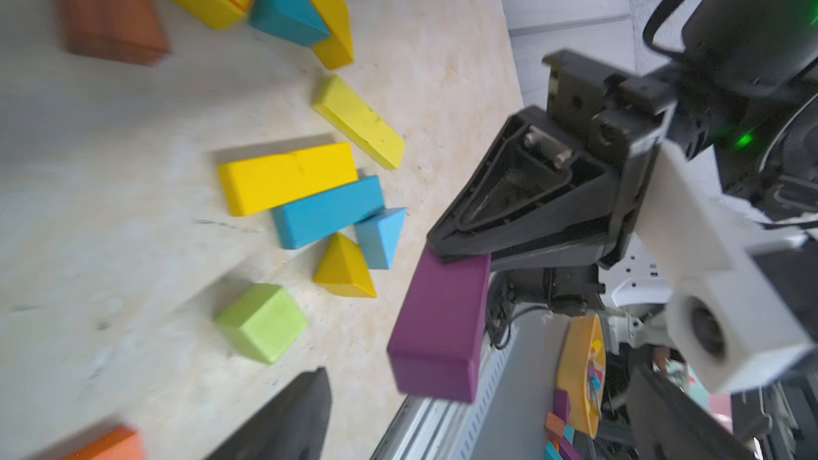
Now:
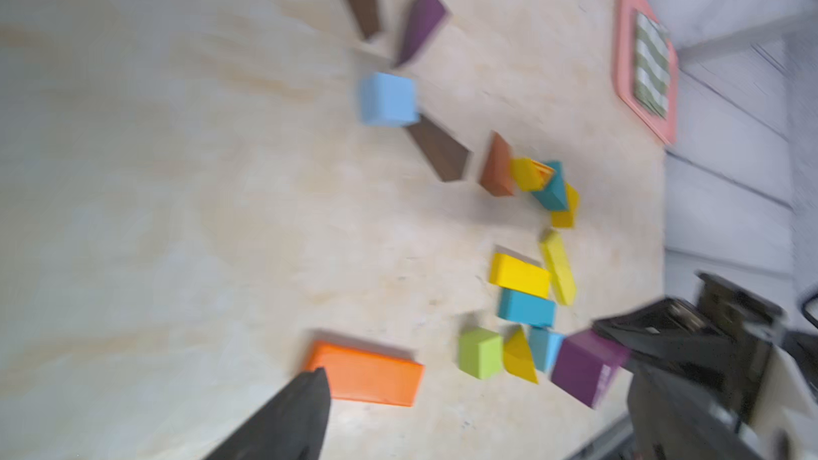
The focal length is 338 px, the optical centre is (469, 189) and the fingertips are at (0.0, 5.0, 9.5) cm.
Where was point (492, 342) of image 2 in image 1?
[271, 305]
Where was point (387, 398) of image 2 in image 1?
out of view
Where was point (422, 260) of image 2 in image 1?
[15, 274]
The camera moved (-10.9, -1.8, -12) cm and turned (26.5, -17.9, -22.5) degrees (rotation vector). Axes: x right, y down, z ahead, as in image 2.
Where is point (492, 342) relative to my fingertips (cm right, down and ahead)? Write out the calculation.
In image 1: (271, 305)
Lens distortion: small
Corrected for the turn = (271, 305) rotated by (-26.5, 17.9, 22.5) degrees = (304, 403)
Disparity in x = 304 - 492 = -188 px
Pixels from centre = 304 - 469 = -165 px
Depth = (focal length × move right - pixels from centre × move ahead) / disparity = (338 × (-10.9) - (-165) × (-12)) / (-188) = (-3684.2 - 1980) / (-188) = -5664.2 / (-188) = 30.1 cm
Right of the camera ≈ 2.0 cm
Down from the camera ≈ 12.6 cm
Offset = (right, down, depth) - fingertips = (2.0, 12.6, 30.1) - (0.0, 5.0, 9.5) = (2.0, 7.6, 20.6) cm
Between the fingers? no
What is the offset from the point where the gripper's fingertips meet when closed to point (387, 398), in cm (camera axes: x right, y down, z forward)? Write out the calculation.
In image 1: out of view, so can't triangulate
Depth by eye ≈ 24.4 cm
Right of the camera ≈ -6.0 cm
Down from the camera ≈ 14.1 cm
Offset = (right, down, depth) - fingertips = (-6.0, 14.1, 24.4) - (0.0, 5.0, 9.5) = (-6.0, 9.1, 14.9) cm
Between the fingers? no
